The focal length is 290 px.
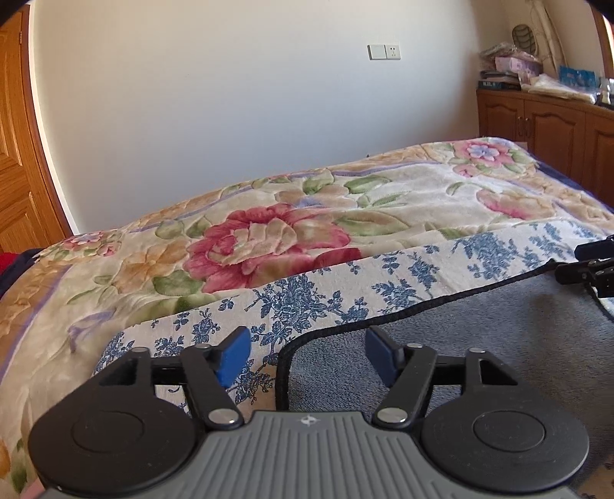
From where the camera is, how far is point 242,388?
0.635ft

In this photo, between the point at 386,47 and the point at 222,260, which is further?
the point at 386,47

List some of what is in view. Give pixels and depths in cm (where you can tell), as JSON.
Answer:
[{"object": "grey towel", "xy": [480, 319], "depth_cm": 19.7}, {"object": "blue-and-white flowered cloth", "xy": [307, 296], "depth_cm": 27.5}, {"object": "wooden cabinet", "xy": [545, 119]}]

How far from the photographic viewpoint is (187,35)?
0.923m

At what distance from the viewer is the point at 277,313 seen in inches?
10.41

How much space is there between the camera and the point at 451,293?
0.794 ft

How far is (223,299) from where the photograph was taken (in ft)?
0.993

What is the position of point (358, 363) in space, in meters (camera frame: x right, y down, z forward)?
(0.033, 0.067, 0.187)

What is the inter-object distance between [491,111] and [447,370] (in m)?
1.727

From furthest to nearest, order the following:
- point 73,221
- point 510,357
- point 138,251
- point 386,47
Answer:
point 73,221 → point 386,47 → point 138,251 → point 510,357

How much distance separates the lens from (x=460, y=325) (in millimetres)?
196

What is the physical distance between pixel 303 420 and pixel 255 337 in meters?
0.189

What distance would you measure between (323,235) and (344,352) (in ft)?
0.802

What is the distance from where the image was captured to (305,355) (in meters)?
0.202

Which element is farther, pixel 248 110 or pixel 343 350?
pixel 248 110

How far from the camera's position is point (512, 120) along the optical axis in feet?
3.479

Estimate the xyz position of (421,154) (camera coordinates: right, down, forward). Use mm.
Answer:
(284, -283, 651)

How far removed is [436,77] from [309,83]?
702 millimetres
